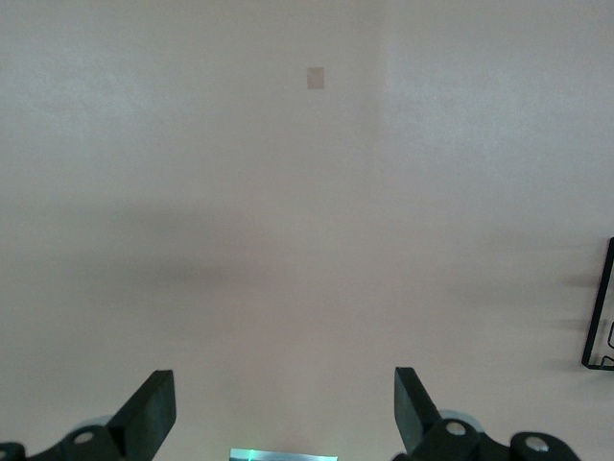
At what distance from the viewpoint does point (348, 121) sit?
0.546 meters

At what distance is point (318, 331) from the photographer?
62.0 cm

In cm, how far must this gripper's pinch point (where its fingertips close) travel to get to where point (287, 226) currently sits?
42.5

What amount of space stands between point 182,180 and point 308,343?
13.09 inches

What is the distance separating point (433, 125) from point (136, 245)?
49.3 centimetres

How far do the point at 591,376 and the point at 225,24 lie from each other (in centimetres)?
81.7

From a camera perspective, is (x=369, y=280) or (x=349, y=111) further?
(x=369, y=280)

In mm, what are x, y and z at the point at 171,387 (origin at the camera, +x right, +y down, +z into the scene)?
(-56, 62, 149)

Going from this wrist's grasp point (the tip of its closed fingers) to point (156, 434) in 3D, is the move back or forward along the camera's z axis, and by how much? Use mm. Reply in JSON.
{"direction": "back", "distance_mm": 31}

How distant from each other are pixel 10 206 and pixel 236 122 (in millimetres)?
381

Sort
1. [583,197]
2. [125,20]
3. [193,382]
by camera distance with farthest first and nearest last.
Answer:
[193,382], [583,197], [125,20]

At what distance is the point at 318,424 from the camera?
0.659 meters

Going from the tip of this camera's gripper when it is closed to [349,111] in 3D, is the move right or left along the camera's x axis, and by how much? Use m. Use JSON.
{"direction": "right", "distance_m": 0.068}

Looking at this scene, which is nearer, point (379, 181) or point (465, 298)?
point (379, 181)

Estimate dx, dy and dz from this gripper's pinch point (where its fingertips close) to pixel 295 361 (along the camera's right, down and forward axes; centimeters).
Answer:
(-1.4, 15.3, 46.7)

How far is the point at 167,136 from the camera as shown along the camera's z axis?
55.2cm

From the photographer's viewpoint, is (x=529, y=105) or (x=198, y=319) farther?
(x=198, y=319)

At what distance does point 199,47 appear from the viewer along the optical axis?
0.525 m

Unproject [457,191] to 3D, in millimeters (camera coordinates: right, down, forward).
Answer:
(226, -66, 568)

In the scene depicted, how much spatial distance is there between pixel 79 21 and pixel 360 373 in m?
0.686

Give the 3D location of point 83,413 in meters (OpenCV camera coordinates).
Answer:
(-0.403, 0.318, 0.656)

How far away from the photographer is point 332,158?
558 mm

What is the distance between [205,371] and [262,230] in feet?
0.883

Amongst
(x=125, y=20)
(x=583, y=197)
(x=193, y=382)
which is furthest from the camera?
(x=193, y=382)

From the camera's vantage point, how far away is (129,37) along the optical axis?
0.523 meters

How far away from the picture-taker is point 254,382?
641 mm

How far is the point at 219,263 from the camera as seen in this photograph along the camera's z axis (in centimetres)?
59.5
